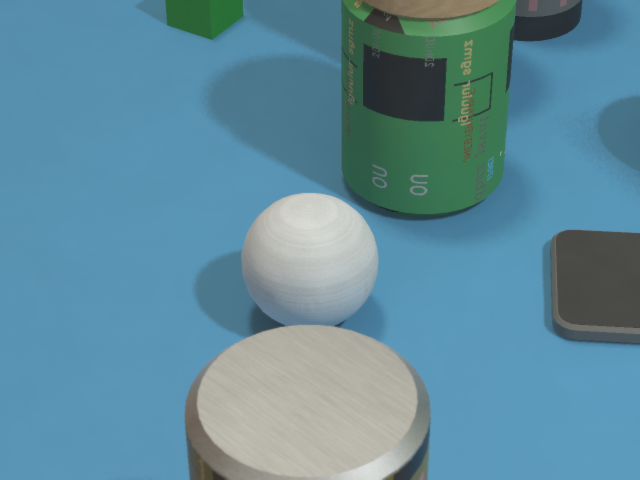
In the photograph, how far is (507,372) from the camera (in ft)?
2.12

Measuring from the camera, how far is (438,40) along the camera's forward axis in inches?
26.20

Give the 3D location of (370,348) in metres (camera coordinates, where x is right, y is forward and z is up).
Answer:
(0.016, 0.493, -0.034)

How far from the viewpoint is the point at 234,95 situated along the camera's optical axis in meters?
0.81

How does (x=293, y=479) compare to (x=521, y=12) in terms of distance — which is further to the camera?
(x=521, y=12)

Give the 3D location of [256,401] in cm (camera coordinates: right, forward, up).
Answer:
(-1.9, 47.5, -4.8)

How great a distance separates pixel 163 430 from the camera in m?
0.62

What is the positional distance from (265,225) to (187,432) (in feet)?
0.60

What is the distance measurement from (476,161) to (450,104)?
3.7 centimetres

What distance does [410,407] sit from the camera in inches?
18.59

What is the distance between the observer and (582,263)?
27.09 inches

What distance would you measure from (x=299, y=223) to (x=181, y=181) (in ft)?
0.44

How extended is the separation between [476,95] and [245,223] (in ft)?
0.40

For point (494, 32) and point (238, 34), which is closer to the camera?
point (494, 32)

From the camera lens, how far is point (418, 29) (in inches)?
26.19

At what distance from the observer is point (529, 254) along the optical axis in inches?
27.82

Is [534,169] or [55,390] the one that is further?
[534,169]

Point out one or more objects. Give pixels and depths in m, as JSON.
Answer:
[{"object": "ball", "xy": [309, 260], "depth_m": 0.630}]
